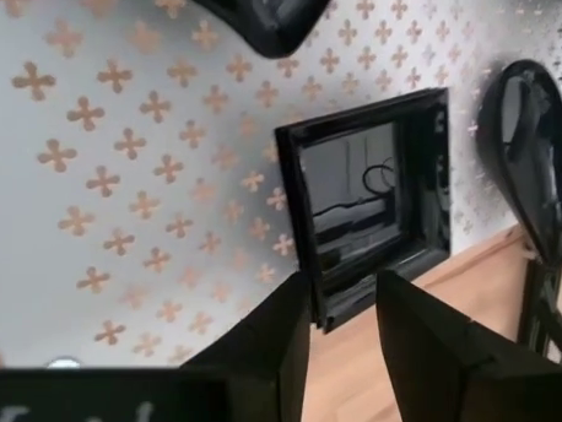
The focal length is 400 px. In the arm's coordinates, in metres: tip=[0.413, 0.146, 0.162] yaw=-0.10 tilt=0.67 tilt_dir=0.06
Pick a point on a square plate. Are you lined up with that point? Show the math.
Square plate: at (367, 204)
Going straight down, the gripper lands at: (283, 263)
Offset right in the picture ≈ 0.030 m
Offset up in the picture ≈ 0.017 m
Picture right, in the arm's axes = (cos(yaw), sin(yaw)) = (cos(-0.10), sin(-0.10)) = (0.995, -0.100)
Picture up, in the arm's axes = (-sin(yaw), cos(yaw)) = (0.100, 0.995)
Move = offset right × picture right + offset up × picture up = 0.030 × (0.995, -0.100) + 0.017 × (0.100, 0.995) = (0.032, 0.014) m
New position = tip + move = (0.413, 0.146) + (0.032, 0.014) = (0.445, 0.160) m
Distance to move = √(0.032² + 0.014²) = 0.035 m
Lined up (within 0.02 m)? 0.035 ≥ 0.02, so no
